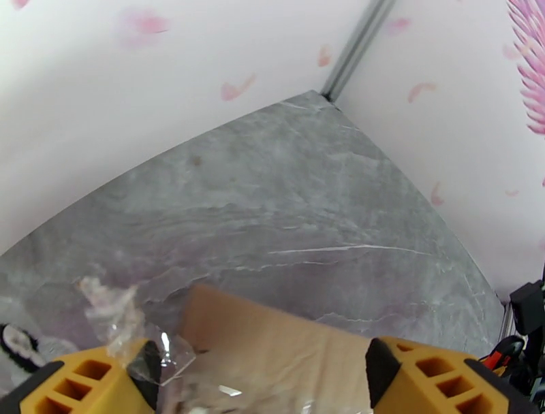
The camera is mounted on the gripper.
Q: Work out how far the spot at [273, 127] is from the camera's viewpoint. Round it.
A: It's about 19 inches away.
Q: Depth of the spot at [456, 245] from the viewer? Round it.
A: Its depth is about 20 inches.
Q: Okay, the spot at [148, 276] versus the spot at [287, 261]: which one's closer to the camera?
A: Should be the spot at [148, 276].
Q: From this vantage point, how far off is the spot at [448, 331]? Round it.
A: Depth: 15 inches.
